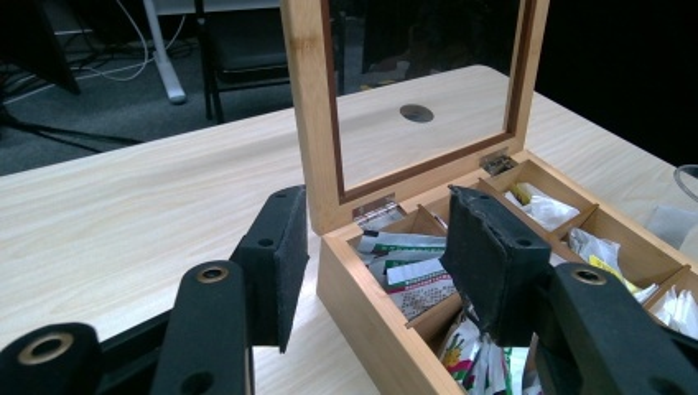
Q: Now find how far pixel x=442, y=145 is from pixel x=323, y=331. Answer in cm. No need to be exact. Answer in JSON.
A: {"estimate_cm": 17}
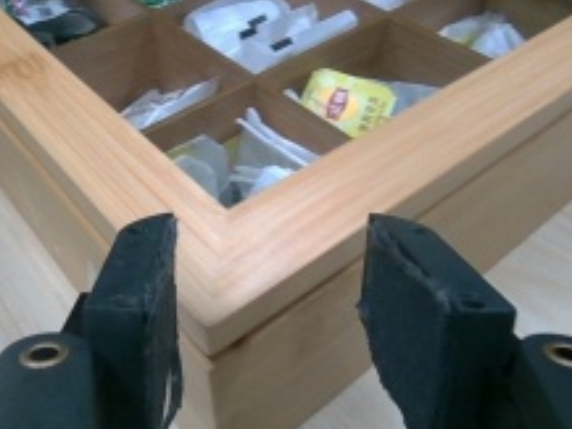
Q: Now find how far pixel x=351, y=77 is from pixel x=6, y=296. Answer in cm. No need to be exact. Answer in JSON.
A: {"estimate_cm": 16}
